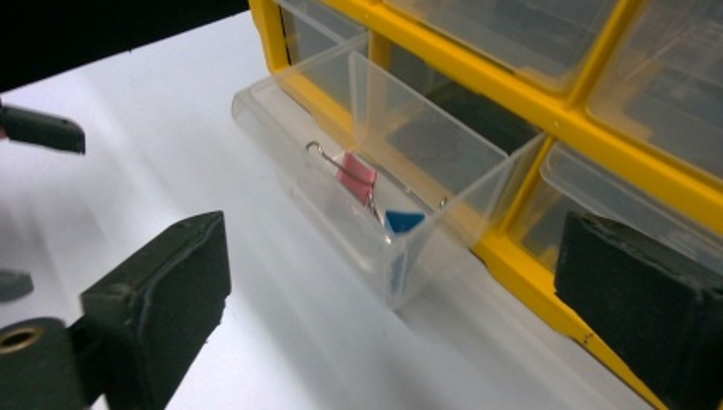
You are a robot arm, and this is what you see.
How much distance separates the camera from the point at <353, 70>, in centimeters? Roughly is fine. That's 22 centimeters.
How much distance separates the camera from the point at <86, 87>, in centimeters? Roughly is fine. That's 36 centimeters.
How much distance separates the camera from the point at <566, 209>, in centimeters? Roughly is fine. That's 18 centimeters.
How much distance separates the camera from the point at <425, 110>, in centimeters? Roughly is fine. That's 19 centimeters.
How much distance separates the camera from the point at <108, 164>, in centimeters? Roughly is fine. That's 30 centimeters.
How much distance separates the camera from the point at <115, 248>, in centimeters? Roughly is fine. That's 25 centimeters.
